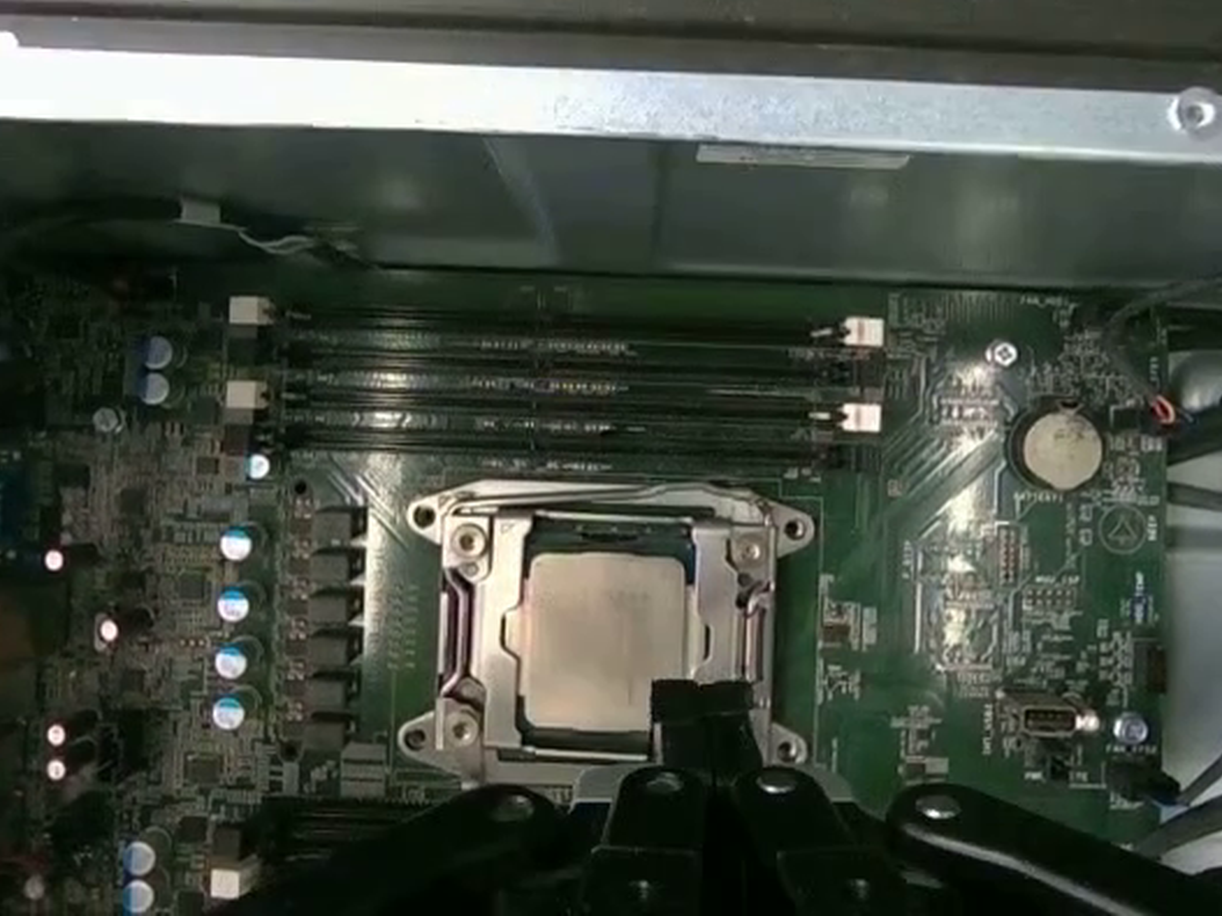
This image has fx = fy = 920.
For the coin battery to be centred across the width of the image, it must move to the left.
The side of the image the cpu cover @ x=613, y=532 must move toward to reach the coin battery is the right.
